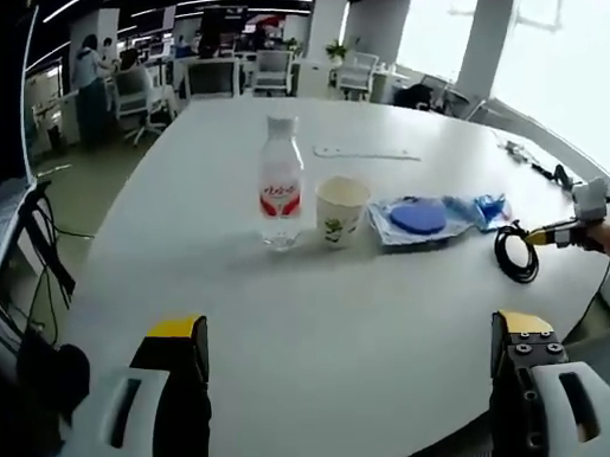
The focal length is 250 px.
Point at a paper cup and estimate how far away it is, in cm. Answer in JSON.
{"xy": [341, 210], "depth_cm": 30.3}
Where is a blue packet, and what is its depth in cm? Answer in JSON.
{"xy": [489, 208], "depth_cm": 46.3}
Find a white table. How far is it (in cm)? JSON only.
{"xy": [294, 310], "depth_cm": 26.3}
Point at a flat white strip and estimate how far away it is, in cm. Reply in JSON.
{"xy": [365, 153], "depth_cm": 63.3}
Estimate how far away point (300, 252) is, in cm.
33.4
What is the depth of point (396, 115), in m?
1.04
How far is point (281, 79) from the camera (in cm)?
274.0
